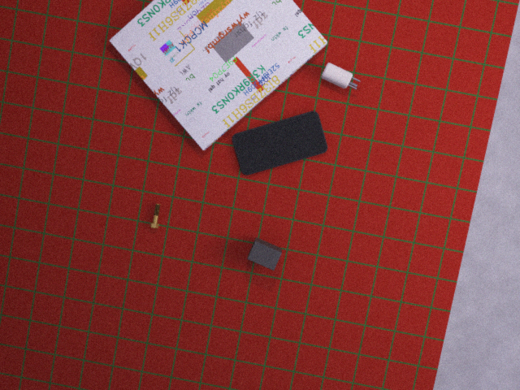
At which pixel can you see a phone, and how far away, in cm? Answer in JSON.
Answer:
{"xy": [279, 143], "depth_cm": 84.7}

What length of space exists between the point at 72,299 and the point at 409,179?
1.948 feet

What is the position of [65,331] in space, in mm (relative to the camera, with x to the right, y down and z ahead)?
(-329, 230, 887)

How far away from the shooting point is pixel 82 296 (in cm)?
88.2

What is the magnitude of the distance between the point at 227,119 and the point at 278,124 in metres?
0.08

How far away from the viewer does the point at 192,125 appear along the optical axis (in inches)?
32.90

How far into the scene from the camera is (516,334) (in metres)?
1.68

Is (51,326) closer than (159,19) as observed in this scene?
No

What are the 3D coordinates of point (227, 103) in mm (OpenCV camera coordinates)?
(-52, -145, 832)

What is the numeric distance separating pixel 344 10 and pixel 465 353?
4.210ft

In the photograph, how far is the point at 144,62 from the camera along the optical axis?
2.724 feet

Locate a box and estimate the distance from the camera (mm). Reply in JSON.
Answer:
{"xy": [216, 57], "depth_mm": 827}

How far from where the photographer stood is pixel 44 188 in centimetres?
87.0

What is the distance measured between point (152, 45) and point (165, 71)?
1.74 inches

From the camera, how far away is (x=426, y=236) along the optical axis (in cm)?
86.0

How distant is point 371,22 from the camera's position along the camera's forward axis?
2.747 ft

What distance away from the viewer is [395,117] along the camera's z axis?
2.780 ft

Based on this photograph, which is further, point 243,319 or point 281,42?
point 243,319
